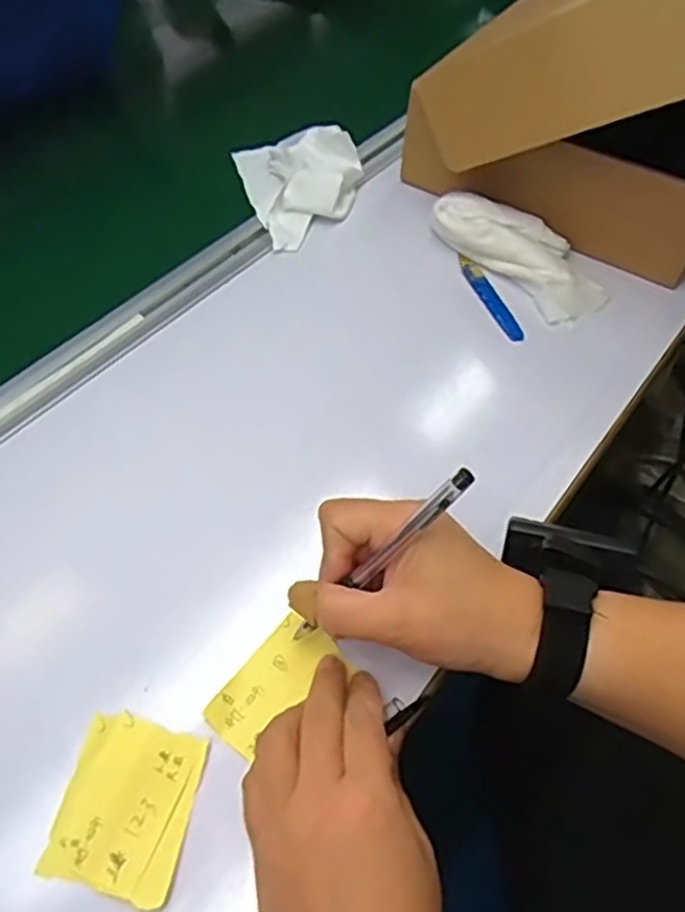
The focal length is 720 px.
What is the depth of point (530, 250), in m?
0.554
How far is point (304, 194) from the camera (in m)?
0.613
